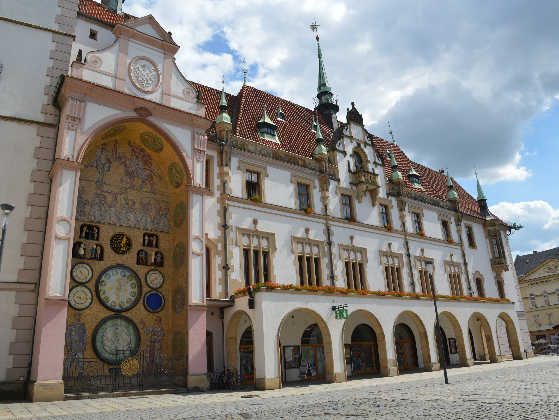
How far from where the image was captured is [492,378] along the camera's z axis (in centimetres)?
1752

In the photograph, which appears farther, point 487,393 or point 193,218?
point 193,218

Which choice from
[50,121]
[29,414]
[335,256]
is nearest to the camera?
[29,414]

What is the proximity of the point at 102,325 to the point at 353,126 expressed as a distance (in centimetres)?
2138

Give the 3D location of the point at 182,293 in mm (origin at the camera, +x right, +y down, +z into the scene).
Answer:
(-4185, 3571, 18421)

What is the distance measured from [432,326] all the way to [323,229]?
8.40m

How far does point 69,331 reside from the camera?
1631 centimetres

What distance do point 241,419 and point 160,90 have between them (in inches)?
606

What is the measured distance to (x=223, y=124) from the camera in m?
22.8

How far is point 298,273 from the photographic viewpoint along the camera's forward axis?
23.8 meters

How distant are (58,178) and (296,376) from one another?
1447 cm

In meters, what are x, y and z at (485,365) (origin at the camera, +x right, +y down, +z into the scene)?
(13.01, 9.79, 27.15)

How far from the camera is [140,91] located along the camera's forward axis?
19178mm

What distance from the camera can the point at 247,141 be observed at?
24059 mm

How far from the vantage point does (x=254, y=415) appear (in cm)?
978

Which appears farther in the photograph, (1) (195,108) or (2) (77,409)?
(1) (195,108)

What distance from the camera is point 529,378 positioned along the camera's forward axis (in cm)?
1654

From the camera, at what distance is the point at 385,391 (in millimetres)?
14582

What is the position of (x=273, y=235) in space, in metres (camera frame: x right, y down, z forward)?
(-0.31, 1.39, 23.53)

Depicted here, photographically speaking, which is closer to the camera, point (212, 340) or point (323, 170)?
point (212, 340)

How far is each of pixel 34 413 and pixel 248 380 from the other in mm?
10656

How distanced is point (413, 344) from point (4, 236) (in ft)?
84.7

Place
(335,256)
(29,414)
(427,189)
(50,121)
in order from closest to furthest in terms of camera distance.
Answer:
(29,414) → (50,121) → (335,256) → (427,189)
